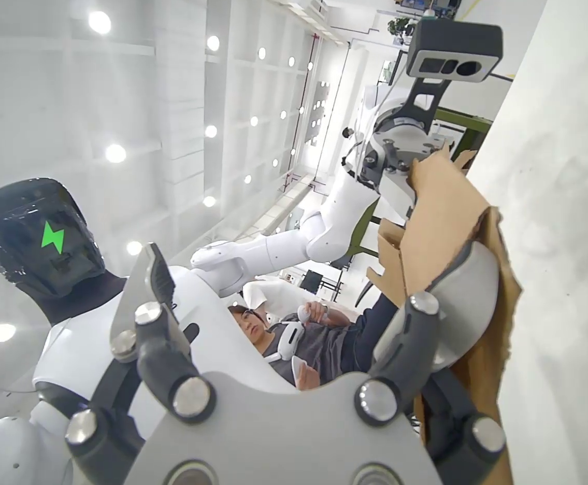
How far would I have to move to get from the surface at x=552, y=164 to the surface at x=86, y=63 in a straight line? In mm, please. around 4791 mm
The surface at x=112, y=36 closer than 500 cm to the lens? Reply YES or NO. YES
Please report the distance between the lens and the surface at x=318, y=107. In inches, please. around 274.5 in
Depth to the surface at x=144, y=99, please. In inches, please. around 152.9 in
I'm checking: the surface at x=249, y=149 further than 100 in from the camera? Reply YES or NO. YES
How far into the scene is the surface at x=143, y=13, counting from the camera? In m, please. around 3.217 m
